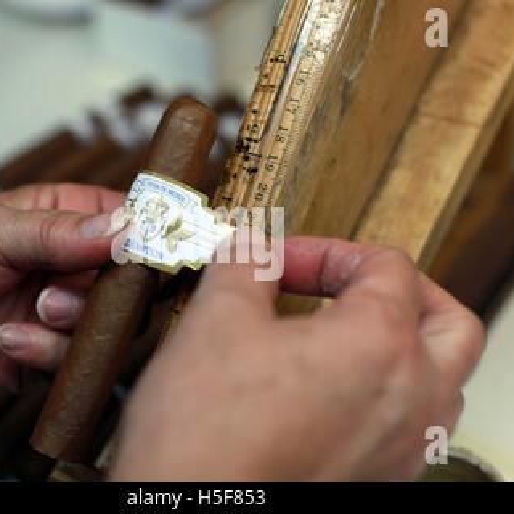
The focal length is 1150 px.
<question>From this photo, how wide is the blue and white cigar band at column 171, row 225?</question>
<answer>about 2.9 centimeters</answer>
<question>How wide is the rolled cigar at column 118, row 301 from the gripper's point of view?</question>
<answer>about 1.9 centimeters</answer>
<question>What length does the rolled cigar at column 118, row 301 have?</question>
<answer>about 12.7 centimeters</answer>
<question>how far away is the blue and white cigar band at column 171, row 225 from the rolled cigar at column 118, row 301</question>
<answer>about 3.2 centimeters</answer>
